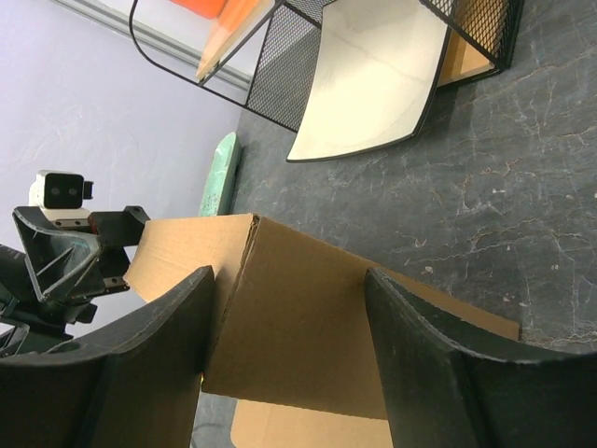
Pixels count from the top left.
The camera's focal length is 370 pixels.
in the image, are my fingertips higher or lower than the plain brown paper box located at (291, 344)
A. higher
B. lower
A.
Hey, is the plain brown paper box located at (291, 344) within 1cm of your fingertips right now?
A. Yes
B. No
B.
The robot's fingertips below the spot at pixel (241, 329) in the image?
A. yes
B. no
B.
